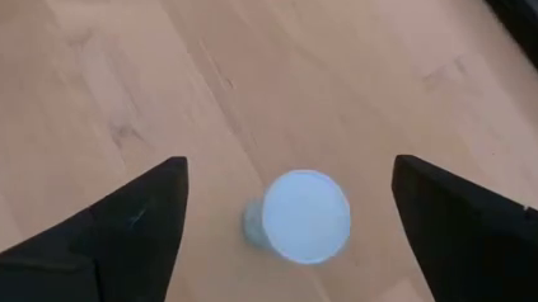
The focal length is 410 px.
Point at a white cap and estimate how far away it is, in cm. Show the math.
Position in the image: (305, 216)
Edge pixels: (263, 198), (349, 236)
Apparent span = √((349 - 263)² + (236 - 198)²) = 94 px
Real span ≈ 2.4 cm
Distance = focal length · real span / apparent span = 410 · 2.4 / 94 = 10.5 cm
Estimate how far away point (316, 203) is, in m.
0.108
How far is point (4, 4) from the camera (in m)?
0.183
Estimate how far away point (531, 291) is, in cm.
6.0
